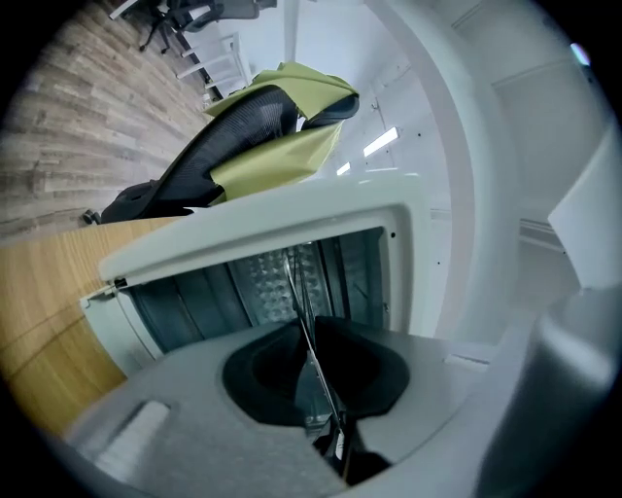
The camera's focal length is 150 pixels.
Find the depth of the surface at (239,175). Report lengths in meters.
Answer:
Approx. 0.381 meters
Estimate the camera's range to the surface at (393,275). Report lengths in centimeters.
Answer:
Approx. 8.4 centimeters
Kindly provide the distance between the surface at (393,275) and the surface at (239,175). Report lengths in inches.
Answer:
Approx. 17.9 inches
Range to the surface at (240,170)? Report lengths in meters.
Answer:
Approx. 0.351 meters
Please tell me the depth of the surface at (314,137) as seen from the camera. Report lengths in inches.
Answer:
Approx. 13.5 inches
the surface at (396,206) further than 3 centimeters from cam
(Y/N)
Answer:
Y
